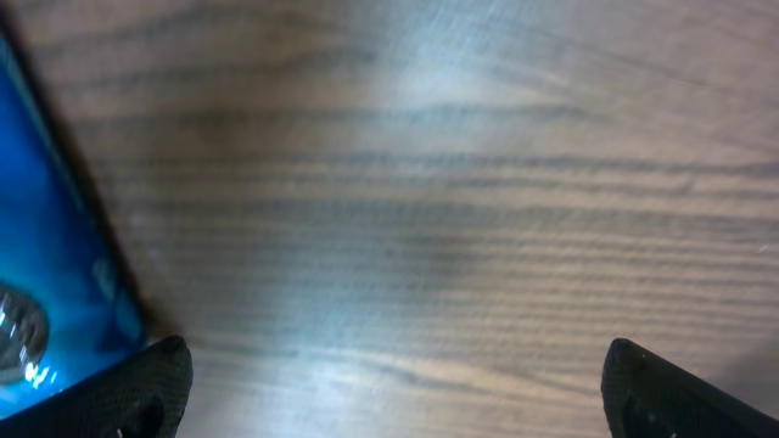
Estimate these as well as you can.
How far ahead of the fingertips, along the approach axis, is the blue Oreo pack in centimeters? 2.3cm in the pointing direction.
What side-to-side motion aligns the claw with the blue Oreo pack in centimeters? It comes to 9.9cm to the left.
